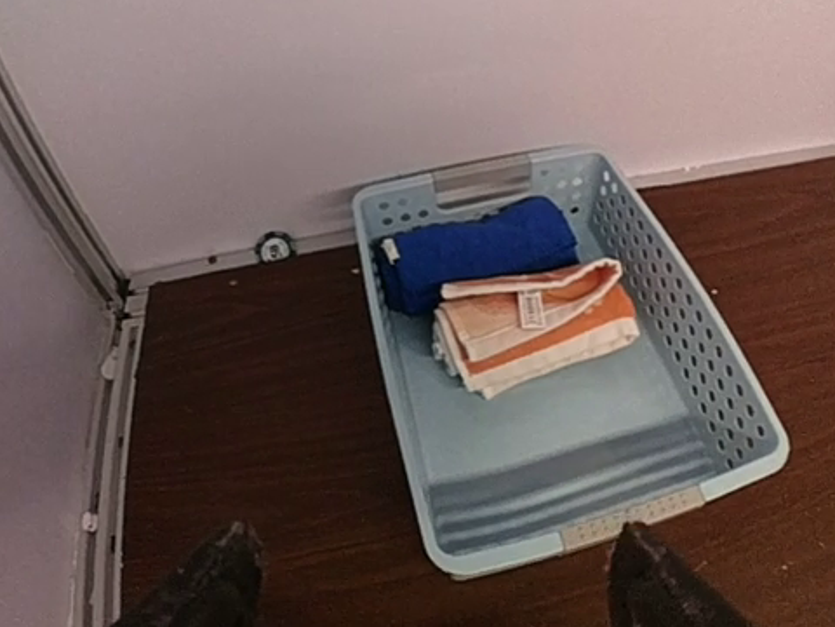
(1) What distance is the white-and-orange striped cloth at <536, 328> from the robot's fingertips? (Unit: inches)
Solution: 11.5 inches.
(2) Give the along-axis distance from the fingertip plane to the blue cloth at <474, 251>. (Unit: inches)
Solution: 13.0 inches.
(3) left shift needed to align gripper with the blue cloth at <474, 251>? Yes or no?
Solution: No.
